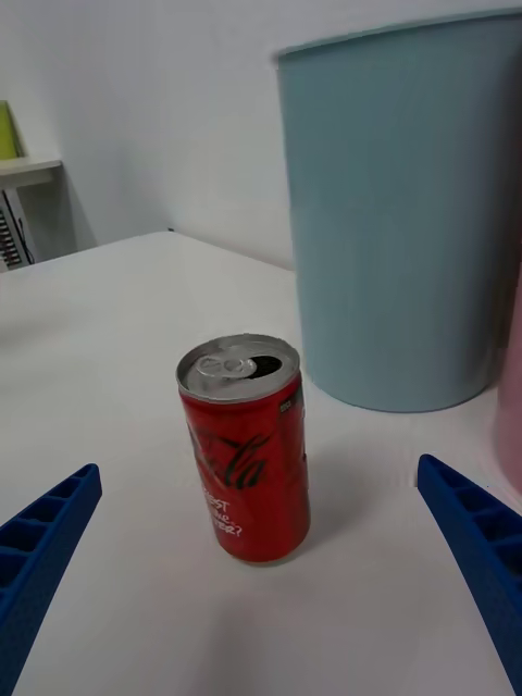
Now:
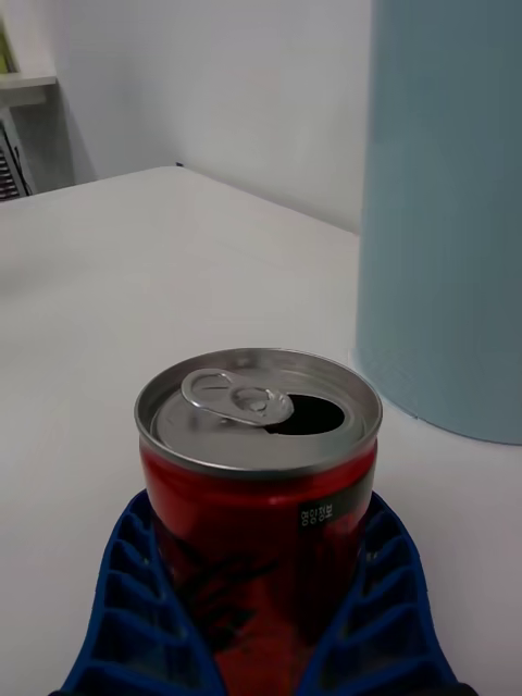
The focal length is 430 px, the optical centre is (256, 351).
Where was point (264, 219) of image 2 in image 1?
[240, 269]
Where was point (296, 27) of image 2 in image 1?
[254, 125]
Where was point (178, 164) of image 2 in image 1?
[169, 229]
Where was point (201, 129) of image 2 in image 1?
[187, 200]
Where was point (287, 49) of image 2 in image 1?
[249, 140]
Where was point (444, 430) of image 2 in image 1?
[361, 405]
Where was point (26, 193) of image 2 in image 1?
[28, 260]
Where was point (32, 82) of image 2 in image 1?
[39, 165]
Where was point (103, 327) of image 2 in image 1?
[113, 356]
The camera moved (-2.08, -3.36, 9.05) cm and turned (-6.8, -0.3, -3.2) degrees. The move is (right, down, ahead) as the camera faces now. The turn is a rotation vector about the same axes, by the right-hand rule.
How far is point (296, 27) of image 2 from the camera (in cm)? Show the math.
Same point in image 1: (254, 125)
Lens distortion: too large to triangulate
Depth by eye ≈ 40.3 cm
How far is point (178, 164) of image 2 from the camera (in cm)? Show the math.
Same point in image 1: (169, 229)
Lens distortion: small
With the camera's turn undone = (169, 229) rotated by (6.8, 0.3, 3.2) degrees = (176, 167)
Disparity in y = 167 − 164 = 3 px, too small to triangulate
Depth by eye ≈ 73.1 cm
